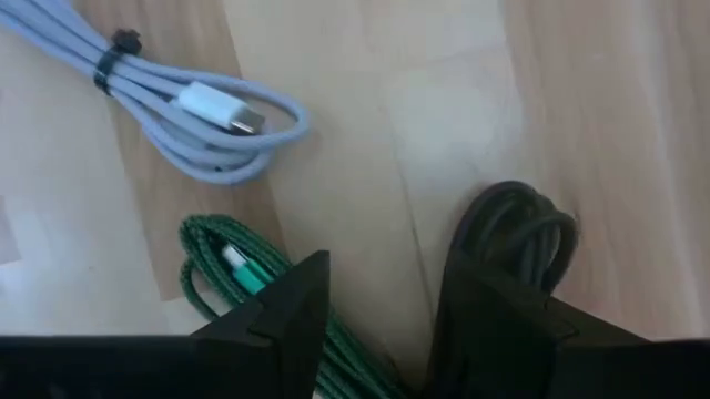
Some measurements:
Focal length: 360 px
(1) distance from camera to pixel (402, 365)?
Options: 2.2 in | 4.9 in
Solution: 4.9 in
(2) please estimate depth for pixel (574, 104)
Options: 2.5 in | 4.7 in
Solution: 4.7 in
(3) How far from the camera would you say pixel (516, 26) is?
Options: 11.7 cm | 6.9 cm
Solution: 11.7 cm
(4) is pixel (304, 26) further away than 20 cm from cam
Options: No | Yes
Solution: No
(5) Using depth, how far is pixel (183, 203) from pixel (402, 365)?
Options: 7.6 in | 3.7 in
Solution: 3.7 in
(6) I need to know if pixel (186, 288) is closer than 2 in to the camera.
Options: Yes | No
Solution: No
